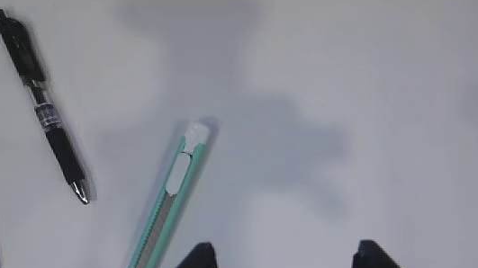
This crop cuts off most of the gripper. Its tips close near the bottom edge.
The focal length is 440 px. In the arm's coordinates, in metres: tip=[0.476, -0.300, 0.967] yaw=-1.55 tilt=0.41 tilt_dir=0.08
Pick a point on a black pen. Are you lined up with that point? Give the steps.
Black pen: pixel (13, 32)
Spot straight below the gripper: (284, 193)
Offset right in the image ≈ -0.183 m
Offset up in the image ≈ 0.110 m
Image right, in the arm's axes = (cos(yaw), sin(yaw)) = (cos(-1.55), sin(-1.55)) = (0.021, -1.000)
Image up, in the arm's axes = (-sin(yaw), cos(yaw)) = (1.000, 0.021)
Move = offset right · image right + offset up · image up = -0.183 · (0.021, -1.000) + 0.110 · (1.000, 0.021) = (0.106, 0.185) m
Target = tip + move = (0.476, -0.300) + (0.106, 0.185) = (0.582, -0.115) m
Distance to move = √(0.106² + 0.185²) = 0.213 m
Lined up (within 0.02 m)? 0.213 ≥ 0.02, so no
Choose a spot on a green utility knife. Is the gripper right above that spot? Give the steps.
Green utility knife: pixel (166, 210)
Spot straight below the gripper: (284, 193)
Offset right in the image ≈ -0.078 m
Offset up in the image ≈ -0.010 m
Image right, in the arm's axes = (cos(yaw), sin(yaw)) = (cos(-1.55), sin(-1.55)) = (0.021, -1.000)
Image up, in the arm's axes = (-sin(yaw), cos(yaw)) = (1.000, 0.021)
Move = offset right · image right + offset up · image up = -0.078 · (0.021, -1.000) + (-0.010) · (1.000, 0.021) = (-0.012, 0.078) m
Target = tip + move = (0.476, -0.300) + (-0.012, 0.078) = (0.464, -0.222) m
Distance to move = √((-0.012)² + 0.078²) = 0.079 m
Lined up (within 0.02 m)? 0.079 ≥ 0.02, so no
